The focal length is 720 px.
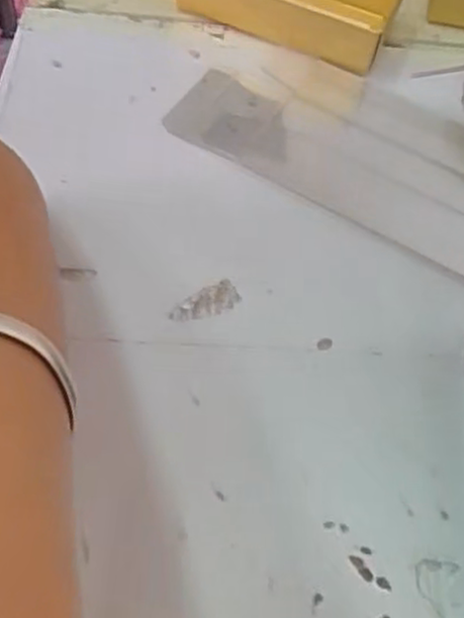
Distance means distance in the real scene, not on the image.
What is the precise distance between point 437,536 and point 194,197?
16.6cm

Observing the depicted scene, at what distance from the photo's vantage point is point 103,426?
269 mm

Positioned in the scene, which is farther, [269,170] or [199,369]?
[269,170]

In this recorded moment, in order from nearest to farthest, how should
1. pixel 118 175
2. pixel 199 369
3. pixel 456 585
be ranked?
pixel 456 585 < pixel 199 369 < pixel 118 175

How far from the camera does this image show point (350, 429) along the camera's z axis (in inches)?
10.85

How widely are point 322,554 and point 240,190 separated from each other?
15.4 centimetres

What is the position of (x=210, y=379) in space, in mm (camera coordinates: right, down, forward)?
(-7, 25, 281)

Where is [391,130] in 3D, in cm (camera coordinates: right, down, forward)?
(8.0, -8.9, 34.8)

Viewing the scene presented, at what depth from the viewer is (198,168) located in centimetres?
33.1

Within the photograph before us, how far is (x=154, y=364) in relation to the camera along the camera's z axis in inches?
11.14

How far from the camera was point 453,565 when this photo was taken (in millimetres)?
255

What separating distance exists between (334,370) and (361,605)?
80 millimetres

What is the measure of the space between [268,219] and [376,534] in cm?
13.2

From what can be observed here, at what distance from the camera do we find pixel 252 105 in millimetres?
350

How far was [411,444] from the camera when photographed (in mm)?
275

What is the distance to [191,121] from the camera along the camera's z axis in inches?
13.42

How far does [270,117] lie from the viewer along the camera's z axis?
34.6 cm

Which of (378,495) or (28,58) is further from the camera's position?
(28,58)

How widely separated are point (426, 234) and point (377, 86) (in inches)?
3.96

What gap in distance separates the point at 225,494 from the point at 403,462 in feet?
0.213

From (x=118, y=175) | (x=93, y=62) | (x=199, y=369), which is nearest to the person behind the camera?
(x=199, y=369)

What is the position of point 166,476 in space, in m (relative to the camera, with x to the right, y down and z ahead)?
(-0.022, 0.055, 0.262)
